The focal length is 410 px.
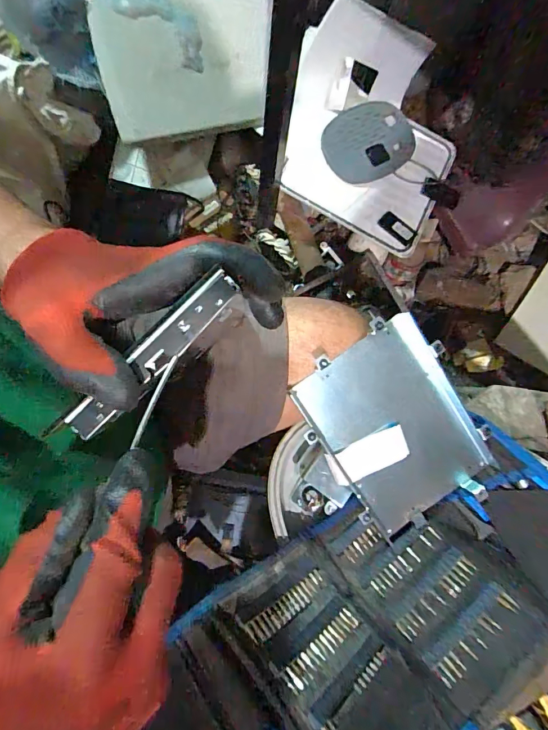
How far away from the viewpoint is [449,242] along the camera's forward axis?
92.8cm

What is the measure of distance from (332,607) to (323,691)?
0.08 meters

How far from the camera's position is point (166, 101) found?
0.72 metres

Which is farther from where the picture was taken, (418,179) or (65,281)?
(418,179)

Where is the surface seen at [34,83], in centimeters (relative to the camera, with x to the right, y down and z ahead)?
(-36.9, -43.3, 60.4)

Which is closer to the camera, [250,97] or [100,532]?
[100,532]

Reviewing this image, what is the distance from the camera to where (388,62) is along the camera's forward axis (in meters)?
0.80

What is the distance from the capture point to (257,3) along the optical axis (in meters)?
0.69

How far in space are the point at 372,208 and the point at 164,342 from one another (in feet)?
2.36

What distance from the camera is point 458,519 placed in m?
0.46

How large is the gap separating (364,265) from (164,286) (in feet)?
2.24

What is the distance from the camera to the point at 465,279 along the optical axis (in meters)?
0.93

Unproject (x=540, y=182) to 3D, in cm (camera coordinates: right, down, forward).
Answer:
(51.2, -35.2, 82.7)

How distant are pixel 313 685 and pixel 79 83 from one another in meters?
0.87

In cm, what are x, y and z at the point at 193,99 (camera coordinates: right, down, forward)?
(-14.8, -48.3, 73.4)

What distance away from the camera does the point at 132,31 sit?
0.65 meters

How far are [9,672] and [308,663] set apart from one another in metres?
0.28

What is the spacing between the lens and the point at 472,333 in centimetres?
89.3

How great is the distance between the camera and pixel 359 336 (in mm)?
411

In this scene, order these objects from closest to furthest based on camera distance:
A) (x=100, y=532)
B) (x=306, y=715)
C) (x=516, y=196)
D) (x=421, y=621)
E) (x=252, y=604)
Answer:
(x=100, y=532)
(x=306, y=715)
(x=252, y=604)
(x=421, y=621)
(x=516, y=196)

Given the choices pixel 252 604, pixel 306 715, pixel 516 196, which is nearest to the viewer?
pixel 306 715

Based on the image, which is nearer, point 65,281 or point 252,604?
point 65,281

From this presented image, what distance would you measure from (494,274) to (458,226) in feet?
0.47
